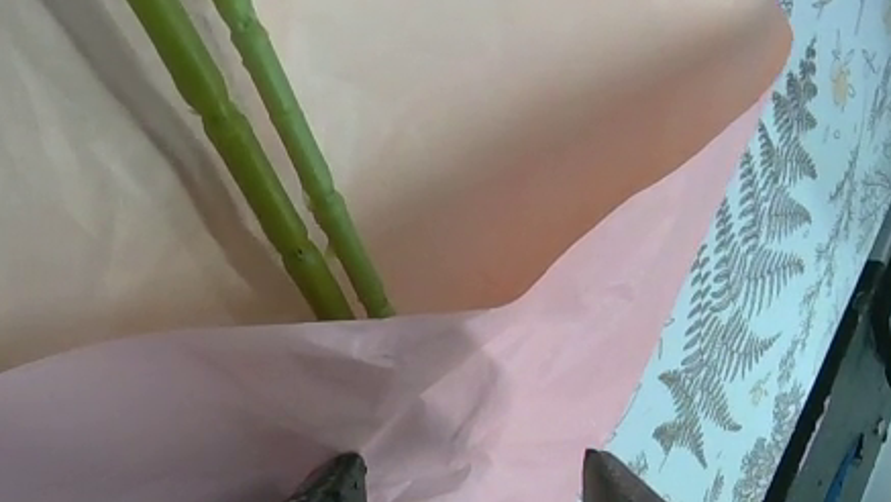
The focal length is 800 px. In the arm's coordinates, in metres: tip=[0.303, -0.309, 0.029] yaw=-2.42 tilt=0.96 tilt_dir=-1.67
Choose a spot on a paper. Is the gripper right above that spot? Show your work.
Paper: at (512, 70)
Where the gripper would land: (422, 458)
Gap right in the image ≈ 0.036 m
Gap up in the image ≈ 0.075 m
Image right, in the arm's axes = (cos(yaw), sin(yaw)) = (cos(-2.42), sin(-2.42)) = (-0.751, -0.661)
Image up, in the arm's axes = (-sin(yaw), cos(yaw)) = (0.661, -0.751)
Move = gap right · image right + gap up · image up = 0.036 · (-0.751, -0.661) + 0.075 · (0.661, -0.751) = (0.023, -0.080) m
Target = tip + move = (0.303, -0.309) + (0.023, -0.080) = (0.326, -0.389) m
Length of the move = √(0.023² + (-0.080)²) = 0.083 m
Lined up (within 0.02 m)? 0.083 ≥ 0.02, so no
